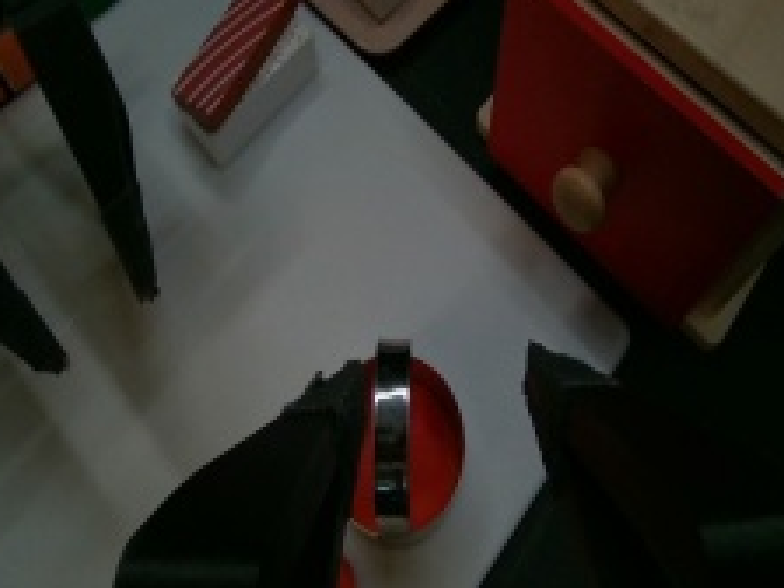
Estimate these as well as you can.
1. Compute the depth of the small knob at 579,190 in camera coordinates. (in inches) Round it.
Roughly 9 inches.
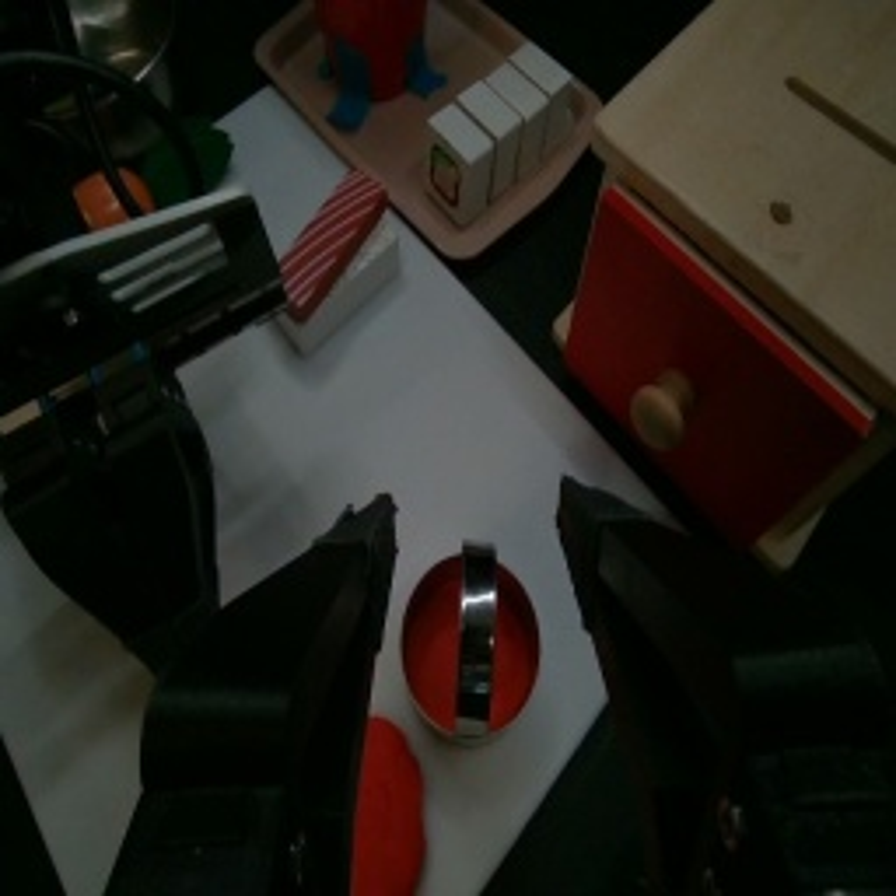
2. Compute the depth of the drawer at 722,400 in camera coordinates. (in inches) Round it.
Roughly 9 inches.
